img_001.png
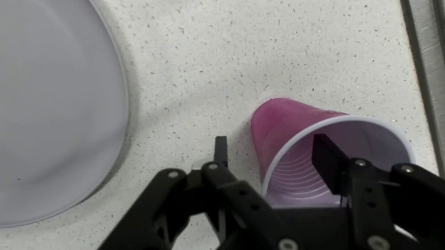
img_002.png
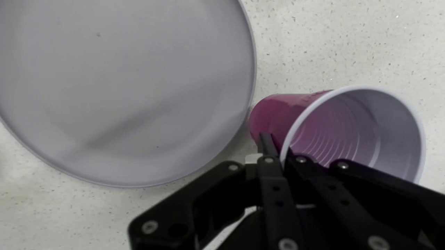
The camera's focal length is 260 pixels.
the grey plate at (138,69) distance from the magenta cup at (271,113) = 15.0 cm
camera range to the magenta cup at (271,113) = 19.1 cm
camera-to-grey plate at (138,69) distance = 26.3 cm
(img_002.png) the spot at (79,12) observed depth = 23.9 cm
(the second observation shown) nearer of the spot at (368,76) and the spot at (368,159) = The spot at (368,159)
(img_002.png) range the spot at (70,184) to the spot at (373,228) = 31.0 cm
